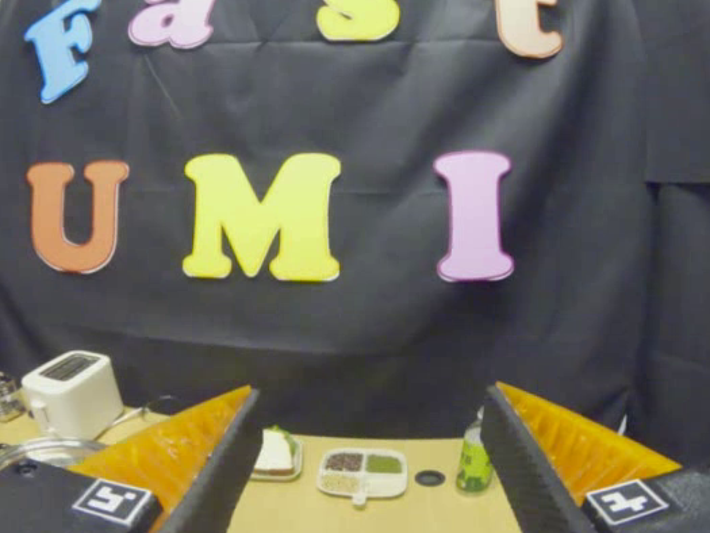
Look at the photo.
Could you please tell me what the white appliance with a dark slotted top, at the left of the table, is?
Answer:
A white toaster
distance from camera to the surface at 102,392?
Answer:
0.787 m
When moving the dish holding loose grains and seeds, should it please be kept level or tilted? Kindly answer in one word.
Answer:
Level
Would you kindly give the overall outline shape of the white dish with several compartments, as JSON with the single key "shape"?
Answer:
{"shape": "rounded rectangle"}
